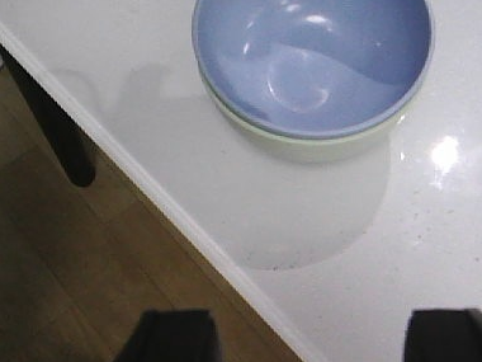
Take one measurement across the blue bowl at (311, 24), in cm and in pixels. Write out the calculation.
True size ≈ 13.4 cm
Opposite edges: (193, 34), (431, 34)
Size in the image = 431 - 193 = 238 px
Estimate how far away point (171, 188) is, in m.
0.383
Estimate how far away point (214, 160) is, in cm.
39.2
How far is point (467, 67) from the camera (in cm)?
42.7
